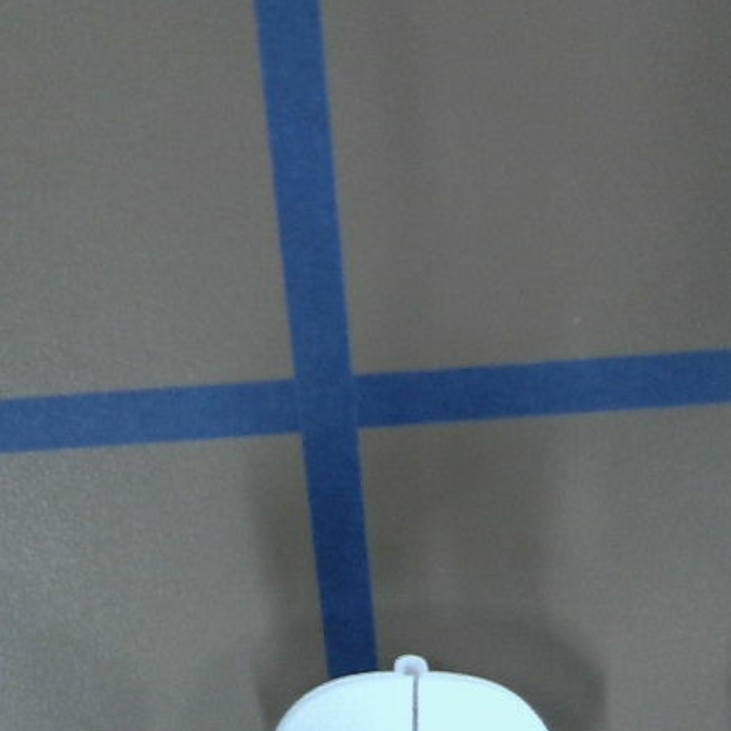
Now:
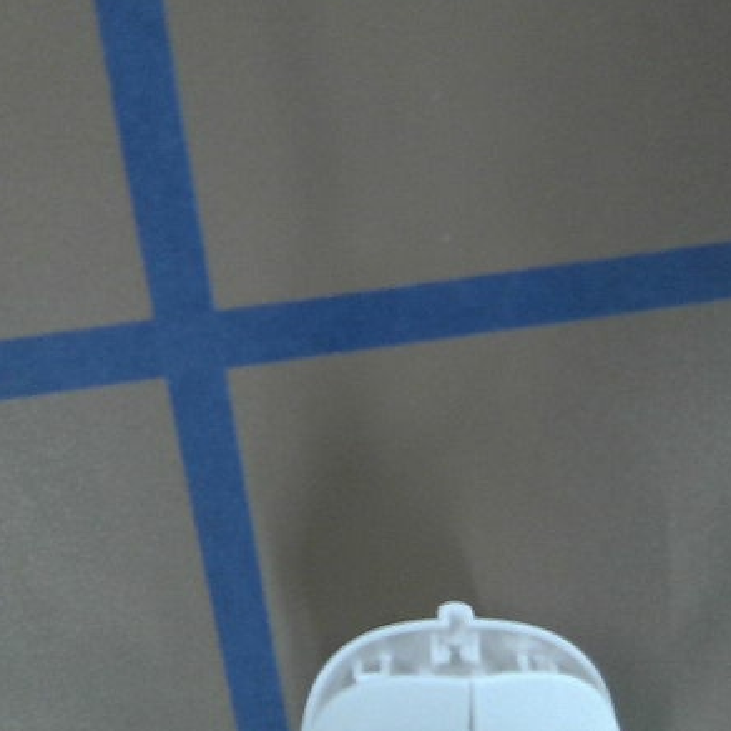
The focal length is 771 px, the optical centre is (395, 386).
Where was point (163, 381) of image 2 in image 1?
[298, 435]
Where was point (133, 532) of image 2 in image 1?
[255, 573]
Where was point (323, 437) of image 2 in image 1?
[441, 498]
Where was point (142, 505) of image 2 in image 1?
[266, 549]
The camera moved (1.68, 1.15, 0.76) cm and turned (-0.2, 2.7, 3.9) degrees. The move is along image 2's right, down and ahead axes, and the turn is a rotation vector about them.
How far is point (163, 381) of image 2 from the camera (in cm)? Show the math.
In image 1: (298, 435)
Lens distortion: small
Corrected for the turn = (298, 435) rotated by (0.2, -2.7, -3.9) degrees = (264, 440)
Parallax in x = 264 − 163 = 101 px
Pixels from centre = 264 − 395 = -131 px
Depth = (focal length × move right − pixels from centre × move ahead) / parallax = (771 × 1.68 − (-131) × 0.76) / 101 = (1295.28 − (-99.56)) / 101 = 1394.84 / 101 = 13.8 cm
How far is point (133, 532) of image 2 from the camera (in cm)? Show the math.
In image 1: (255, 573)
Lens distortion: small
Corrected for the turn = (255, 573) rotated by (0.2, -2.7, -3.9) degrees = (230, 582)
Parallax in x = 230 − 133 = 97 px
Pixels from centre = 230 − 395 = -165 px
Depth = (focal length × move right − pixels from centre × move ahead) / parallax = (771 × 1.68 − (-165) × 0.76) / 97 = (1295.28 − (-125.4)) / 97 = 1420.68 / 97 = 14.6 cm
